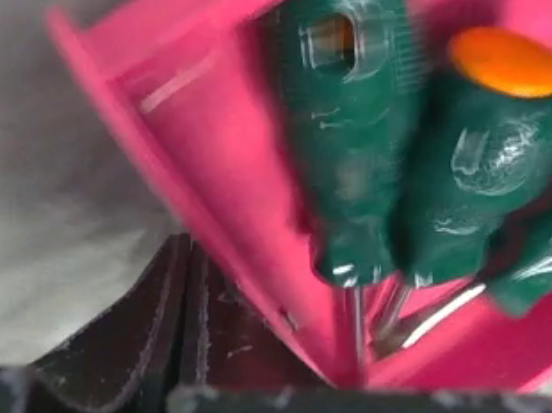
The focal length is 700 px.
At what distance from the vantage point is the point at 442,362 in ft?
0.723

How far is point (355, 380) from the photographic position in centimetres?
19.9

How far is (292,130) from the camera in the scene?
130 mm

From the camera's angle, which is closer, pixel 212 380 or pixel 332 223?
pixel 212 380

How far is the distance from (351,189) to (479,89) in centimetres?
2.9

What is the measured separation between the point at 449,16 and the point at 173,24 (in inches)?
3.18

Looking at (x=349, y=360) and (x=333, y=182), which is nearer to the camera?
(x=333, y=182)

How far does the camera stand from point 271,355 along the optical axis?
0.087m

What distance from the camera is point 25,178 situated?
0.434 ft

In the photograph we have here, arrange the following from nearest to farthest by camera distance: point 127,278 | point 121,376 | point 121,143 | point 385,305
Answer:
point 121,376, point 121,143, point 127,278, point 385,305

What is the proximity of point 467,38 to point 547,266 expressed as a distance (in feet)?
0.240

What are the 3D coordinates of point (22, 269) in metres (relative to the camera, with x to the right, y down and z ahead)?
(-0.053, 0.013, 0.144)

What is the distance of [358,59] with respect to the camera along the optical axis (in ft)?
0.378

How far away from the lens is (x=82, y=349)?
0.280 ft

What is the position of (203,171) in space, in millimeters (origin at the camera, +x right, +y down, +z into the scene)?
(-15, -7, 143)

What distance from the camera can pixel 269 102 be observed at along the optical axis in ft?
0.459

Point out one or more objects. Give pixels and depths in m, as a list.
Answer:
- orange end cap (508,63): 0.128 m
